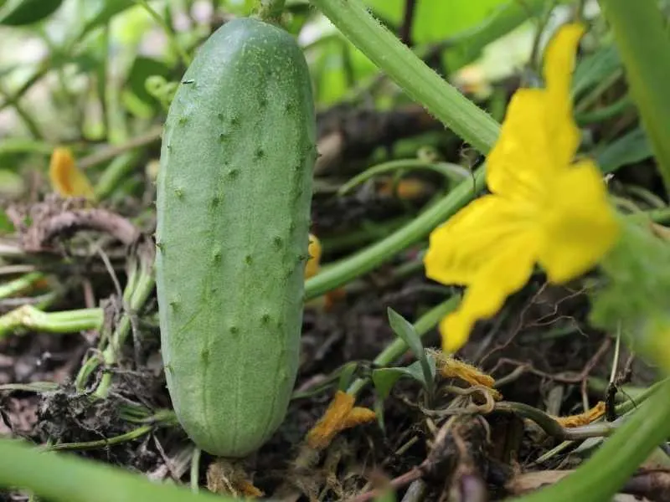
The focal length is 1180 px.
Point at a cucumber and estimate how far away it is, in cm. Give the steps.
Location: (236, 236)
Edges: (223, 453), (246, 18)
Span in the image = sqrt((246 - 223)**2 + (453 - 18)**2) = 436 px
Real span ~ 10.8 cm
Depth = focal length * real span / span in the image = 1180 * 10.8 / 436 = 29.2 cm
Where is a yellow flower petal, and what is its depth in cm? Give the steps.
Location: (562, 92)
Edges: (560, 164), (562, 27)
Span in the image = sqrt((562 - 560)**2 + (164 - 27)**2) = 137 px
Real span ~ 2.6 cm
Depth = focal length * real span / span in the image = 1180 * 2.6 / 137 = 22.4 cm
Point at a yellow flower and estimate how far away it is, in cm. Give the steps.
Location: (527, 205)
Edges: (454, 350), (582, 29)
Span in the image = sqrt((582 - 454)**2 + (350 - 29)**2) = 346 px
Real span ~ 6.7 cm
Depth = focal length * real span / span in the image = 1180 * 6.7 / 346 = 22.8 cm
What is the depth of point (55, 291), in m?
0.383
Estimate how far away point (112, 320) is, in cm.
34.9
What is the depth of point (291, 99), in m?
0.299
